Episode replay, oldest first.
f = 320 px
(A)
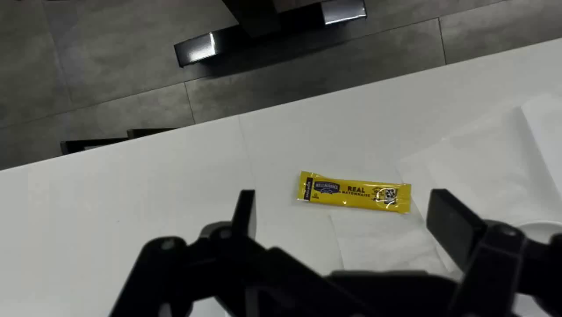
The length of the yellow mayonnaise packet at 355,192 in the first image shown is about 109 mm.
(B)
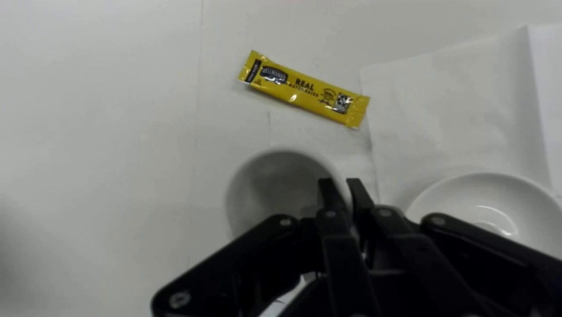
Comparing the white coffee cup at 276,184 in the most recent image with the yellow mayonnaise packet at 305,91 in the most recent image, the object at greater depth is the yellow mayonnaise packet.
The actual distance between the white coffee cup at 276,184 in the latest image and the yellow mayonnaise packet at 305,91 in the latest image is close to 97 mm.
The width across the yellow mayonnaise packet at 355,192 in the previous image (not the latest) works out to 27 mm.
